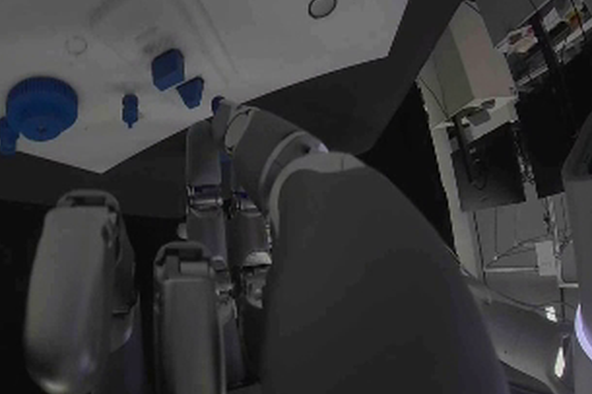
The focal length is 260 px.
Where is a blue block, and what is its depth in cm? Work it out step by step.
Location: (169, 65)
Edges: (167, 51), (167, 88)
Size in pixels = 88 − 51 = 37 px
Physical size ≈ 2.2 cm
Depth = focal length × physical size ÷ size in pixels = 260 × 2.2 ÷ 37 = 15.5 cm
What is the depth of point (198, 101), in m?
0.207
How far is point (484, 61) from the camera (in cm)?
114.6
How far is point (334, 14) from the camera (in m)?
0.180
